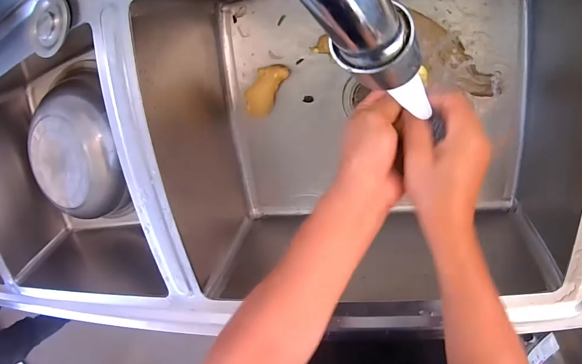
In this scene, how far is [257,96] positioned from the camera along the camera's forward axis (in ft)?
1.99

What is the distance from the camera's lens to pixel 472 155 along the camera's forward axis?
293 millimetres

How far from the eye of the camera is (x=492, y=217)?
1.909 feet

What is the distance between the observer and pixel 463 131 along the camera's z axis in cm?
29.1

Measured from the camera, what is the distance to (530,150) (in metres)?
0.51

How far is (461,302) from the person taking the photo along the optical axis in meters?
0.29

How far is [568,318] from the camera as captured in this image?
0.36m

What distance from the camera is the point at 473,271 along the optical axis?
0.29 metres

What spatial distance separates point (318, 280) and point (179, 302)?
1.033 ft

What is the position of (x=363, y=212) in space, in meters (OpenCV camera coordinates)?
(0.064, 0.027, 0.322)

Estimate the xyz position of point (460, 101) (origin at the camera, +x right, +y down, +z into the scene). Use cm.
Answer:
(15.2, -7.9, 30.8)

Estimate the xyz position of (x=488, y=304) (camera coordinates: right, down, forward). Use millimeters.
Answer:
(177, 109, 283)

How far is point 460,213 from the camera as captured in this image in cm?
29.7
